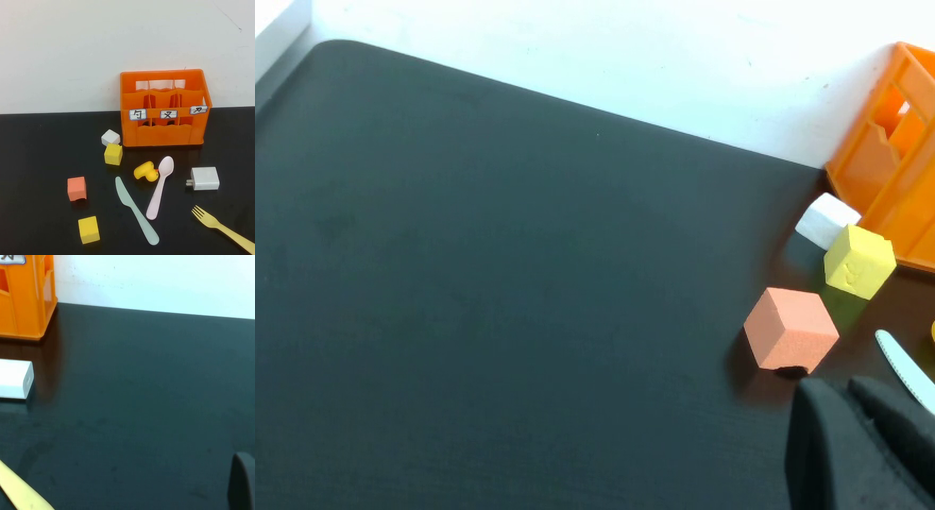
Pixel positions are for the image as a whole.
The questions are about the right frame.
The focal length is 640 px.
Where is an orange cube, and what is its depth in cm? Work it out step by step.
Location: (788, 330)
Edges: (744, 324), (838, 338)
Size in the image = √((838 − 744)² + (338 − 324)²) = 95 px
Actual size ≈ 6.0 cm
Distance = focal length × actual size ÷ size in the image = 640 × 6.0 ÷ 95 = 40.4 cm
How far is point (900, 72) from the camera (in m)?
0.562
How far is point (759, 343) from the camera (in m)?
0.413
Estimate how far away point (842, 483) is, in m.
0.080
